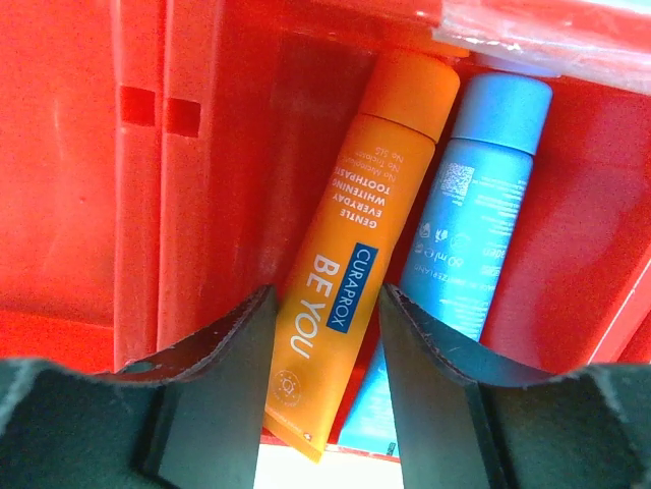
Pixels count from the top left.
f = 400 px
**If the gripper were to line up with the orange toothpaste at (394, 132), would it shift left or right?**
Right

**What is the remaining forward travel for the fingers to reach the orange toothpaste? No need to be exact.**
3cm

